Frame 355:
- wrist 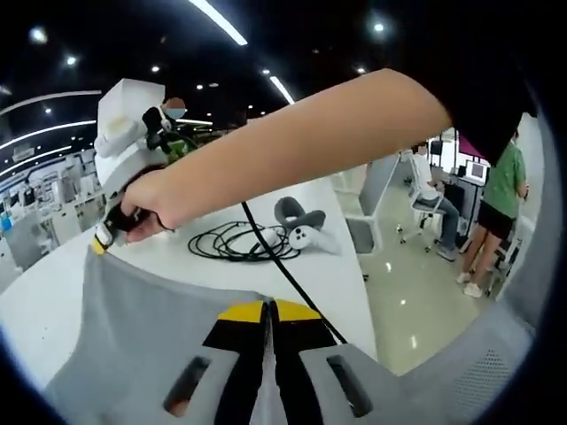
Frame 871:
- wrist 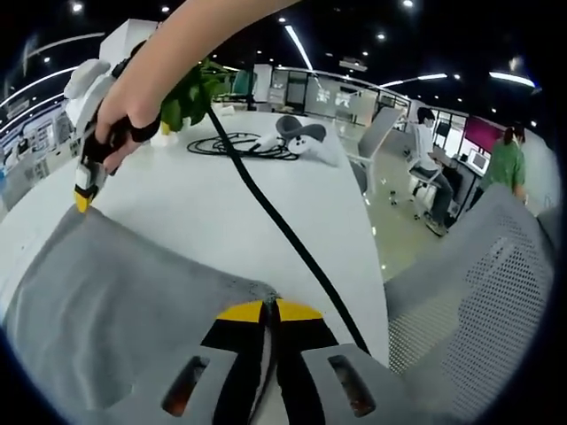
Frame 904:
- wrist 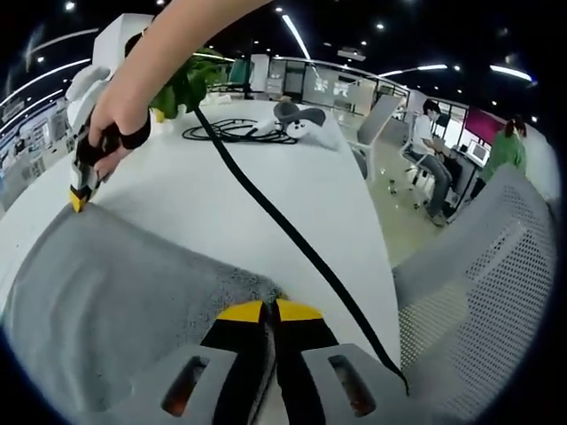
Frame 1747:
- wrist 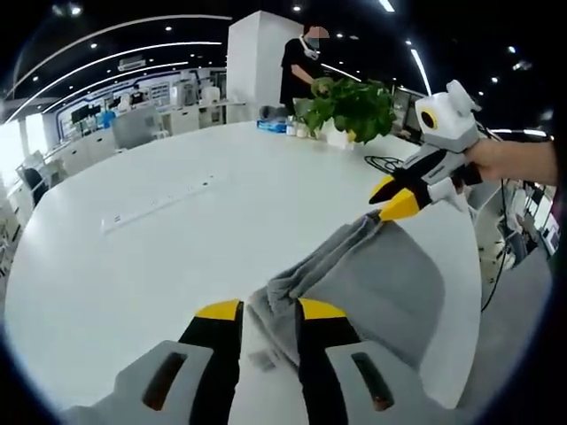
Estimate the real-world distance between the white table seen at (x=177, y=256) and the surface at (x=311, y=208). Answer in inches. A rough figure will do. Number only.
9
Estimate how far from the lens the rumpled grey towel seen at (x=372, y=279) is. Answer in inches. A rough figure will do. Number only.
7
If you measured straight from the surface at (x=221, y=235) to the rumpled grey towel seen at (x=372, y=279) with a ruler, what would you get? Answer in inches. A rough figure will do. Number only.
8
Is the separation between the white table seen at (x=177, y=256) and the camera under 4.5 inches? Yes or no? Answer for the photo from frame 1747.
no
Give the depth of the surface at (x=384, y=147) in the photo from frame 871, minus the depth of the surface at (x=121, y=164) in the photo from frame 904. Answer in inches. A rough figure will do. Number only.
169
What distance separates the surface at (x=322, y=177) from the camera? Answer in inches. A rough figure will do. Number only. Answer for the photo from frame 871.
15
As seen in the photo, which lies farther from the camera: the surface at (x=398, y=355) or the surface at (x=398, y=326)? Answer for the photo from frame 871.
surface at (x=398, y=326)
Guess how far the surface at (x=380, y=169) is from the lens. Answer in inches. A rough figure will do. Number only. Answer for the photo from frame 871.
126
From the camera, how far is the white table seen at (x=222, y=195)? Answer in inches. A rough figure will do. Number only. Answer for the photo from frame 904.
9
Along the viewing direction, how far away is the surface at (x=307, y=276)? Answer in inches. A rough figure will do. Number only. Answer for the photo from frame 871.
7
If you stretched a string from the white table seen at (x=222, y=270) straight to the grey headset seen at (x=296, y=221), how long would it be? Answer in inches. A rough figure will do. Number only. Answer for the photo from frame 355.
9
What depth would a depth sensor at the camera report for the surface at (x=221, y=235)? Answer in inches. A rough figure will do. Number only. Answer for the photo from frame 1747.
10
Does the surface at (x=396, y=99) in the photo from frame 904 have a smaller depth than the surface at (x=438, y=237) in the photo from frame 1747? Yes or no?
no
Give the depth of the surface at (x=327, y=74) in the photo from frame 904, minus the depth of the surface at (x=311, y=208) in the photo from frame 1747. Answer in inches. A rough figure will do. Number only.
159
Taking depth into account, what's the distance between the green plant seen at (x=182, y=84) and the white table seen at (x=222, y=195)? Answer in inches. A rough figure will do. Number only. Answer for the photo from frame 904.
14
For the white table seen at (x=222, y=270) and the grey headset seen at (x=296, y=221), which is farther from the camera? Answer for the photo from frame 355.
grey headset
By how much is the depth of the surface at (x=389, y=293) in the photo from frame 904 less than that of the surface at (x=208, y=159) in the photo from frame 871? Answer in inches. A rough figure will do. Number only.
11
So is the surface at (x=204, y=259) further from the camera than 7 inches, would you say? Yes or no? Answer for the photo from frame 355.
yes
